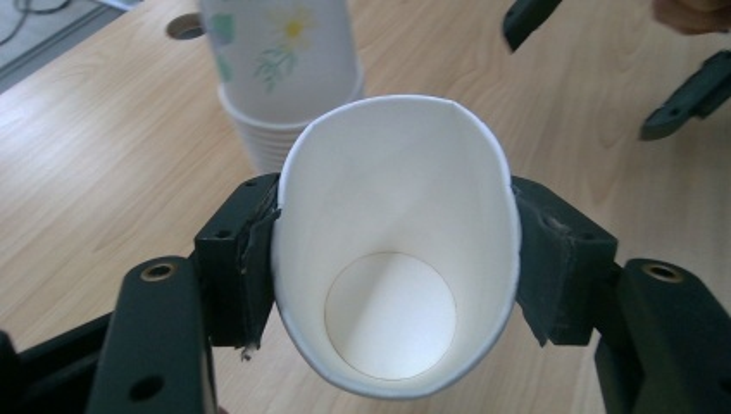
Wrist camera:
### camera to the surface at 121,130 distance pls
Approx. 31.0 cm

### What is the depth value of the surface at 661,226?
Approx. 24.9 cm

### How far do you reckon the surface at 69,90 is from the surface at 407,366?
Approx. 39.0 cm

### Depth reading at the surface at 407,366?
Approx. 11.3 cm

### How far does the camera sit from the surface at 109,59?
Approx. 35.9 cm

### Let me know the depth of the surface at 609,133.
Approx. 29.5 cm

### Estimate the camera's range to the surface at 106,271.
Approx. 24.1 cm

